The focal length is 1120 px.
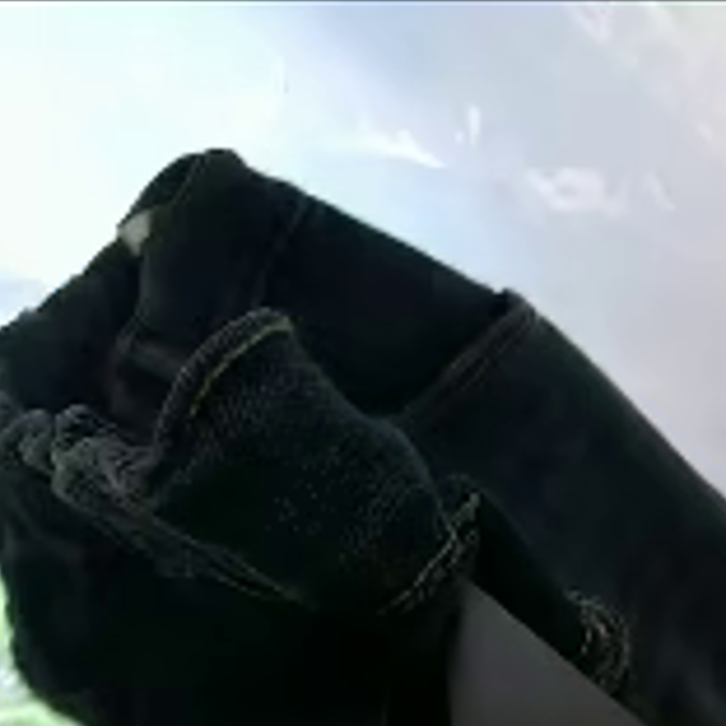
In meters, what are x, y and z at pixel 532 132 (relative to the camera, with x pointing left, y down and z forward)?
(-0.073, -0.099, 0.486)

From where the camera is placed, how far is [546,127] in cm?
49.1

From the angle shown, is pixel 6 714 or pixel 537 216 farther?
pixel 537 216

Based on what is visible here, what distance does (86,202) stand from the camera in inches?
15.07

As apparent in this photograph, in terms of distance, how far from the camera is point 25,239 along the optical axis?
0.368m

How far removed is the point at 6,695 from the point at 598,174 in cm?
32.8

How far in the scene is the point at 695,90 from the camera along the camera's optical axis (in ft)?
1.797

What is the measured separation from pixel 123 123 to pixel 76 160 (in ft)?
0.075

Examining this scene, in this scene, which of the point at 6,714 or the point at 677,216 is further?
the point at 677,216

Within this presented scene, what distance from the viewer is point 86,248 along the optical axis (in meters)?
0.377

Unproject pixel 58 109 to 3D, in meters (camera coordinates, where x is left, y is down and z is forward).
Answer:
(0.103, -0.086, 0.384)

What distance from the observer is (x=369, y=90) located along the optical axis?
0.445m

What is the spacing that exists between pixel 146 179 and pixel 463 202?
13.2 cm

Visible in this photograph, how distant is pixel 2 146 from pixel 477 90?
0.199 meters

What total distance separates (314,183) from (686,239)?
0.651 ft

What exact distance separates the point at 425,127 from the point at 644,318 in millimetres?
135

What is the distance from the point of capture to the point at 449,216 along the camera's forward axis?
0.454 metres

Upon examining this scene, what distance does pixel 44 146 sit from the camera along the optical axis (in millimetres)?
379

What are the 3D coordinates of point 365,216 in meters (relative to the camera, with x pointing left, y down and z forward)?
(-0.001, -0.057, 0.434)

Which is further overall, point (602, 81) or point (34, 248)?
point (602, 81)

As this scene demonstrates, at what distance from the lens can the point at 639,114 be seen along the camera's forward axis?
524 mm
